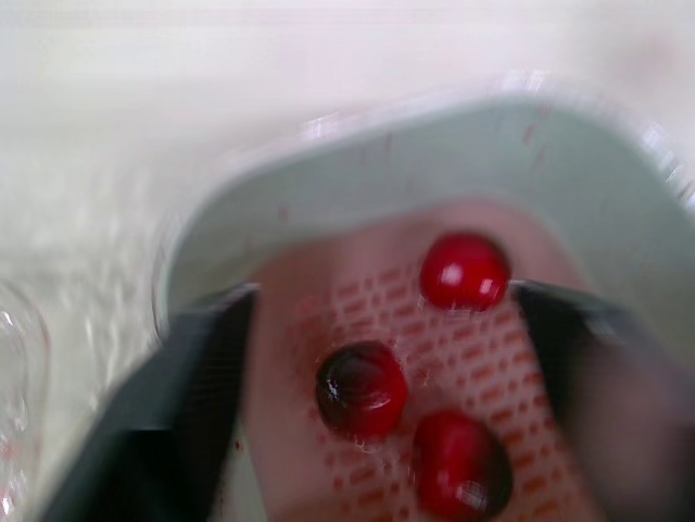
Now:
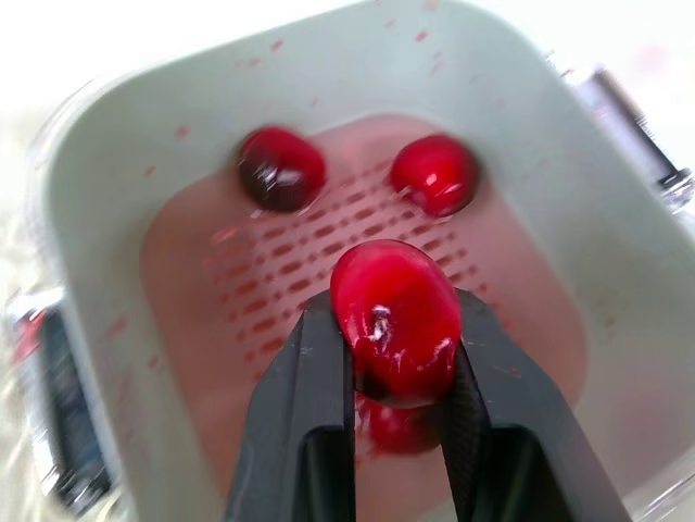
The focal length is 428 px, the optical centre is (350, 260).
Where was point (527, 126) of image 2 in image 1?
[631, 234]
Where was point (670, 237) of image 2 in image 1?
out of view
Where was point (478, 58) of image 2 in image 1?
[586, 162]
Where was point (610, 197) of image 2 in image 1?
out of view
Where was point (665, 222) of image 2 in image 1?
out of view
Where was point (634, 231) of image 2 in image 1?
out of view
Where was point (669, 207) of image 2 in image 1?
out of view
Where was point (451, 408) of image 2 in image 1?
on the gripper
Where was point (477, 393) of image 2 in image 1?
on the gripper
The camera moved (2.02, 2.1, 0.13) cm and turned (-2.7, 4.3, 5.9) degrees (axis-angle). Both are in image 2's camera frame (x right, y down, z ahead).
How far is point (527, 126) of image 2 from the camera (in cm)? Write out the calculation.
Same point in image 1: (631, 234)
Lens distortion: small
Corrected for the turn = (631, 234) rotated by (2.7, -4.3, -5.9) degrees = (584, 189)
Parallax in y = 189 - 126 = 63 px
Pixels from centre = 189 - 260 = -71 px
Depth = (focal length * move down - pixels from centre * move ahead) / parallax = (428 * 2.1 - (-71) * 0.13) / 63 = (898.8 - (-9.23)) / 63 = 908.03 / 63 = 14.4 cm
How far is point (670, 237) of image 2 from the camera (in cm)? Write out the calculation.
Same point in image 1: out of view, so can't triangulate
Estimated depth ≈ 11.4 cm
